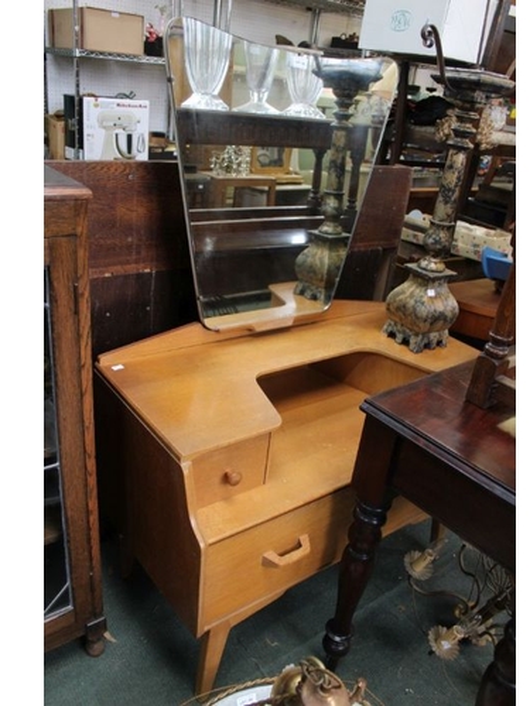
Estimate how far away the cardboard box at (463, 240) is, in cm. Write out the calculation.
Edges: (402, 226), (511, 251)
Physical size ≈ 33.9 cm
Size in pixels = √((511 − 402)² + (251 − 226)²) = 112 px
Focal length ≈ 550 px
Distance = focal length × physical size ÷ size in pixels = 550 × 33.9 ÷ 112 = 166.5 cm
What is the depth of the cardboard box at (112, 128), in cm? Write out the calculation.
Edges: (82, 127), (149, 127)
Physical size ≈ 27.9 cm
Size in pixels = 149 − 82 = 67 px
Distance = focal length × physical size ÷ size in pixels = 550 × 27.9 ÷ 67 = 229.0 cm
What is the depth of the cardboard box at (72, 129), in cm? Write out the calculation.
Edges: (73, 94), (74, 155)
Physical size ≈ 25.9 cm
Size in pixels = √((74 − 73)² + (155 − 94)²) = 61 px
Distance = focal length × physical size ÷ size in pixels = 550 × 25.9 ÷ 61 = 233.5 cm
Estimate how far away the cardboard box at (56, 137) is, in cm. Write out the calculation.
Edges: (54, 114), (54, 160)
Physical size ≈ 20.3 cm
Size in pixels = 160 − 114 = 46 px
Distance = focal length × physical size ÷ size in pixels = 550 × 20.3 ÷ 46 = 242.7 cm
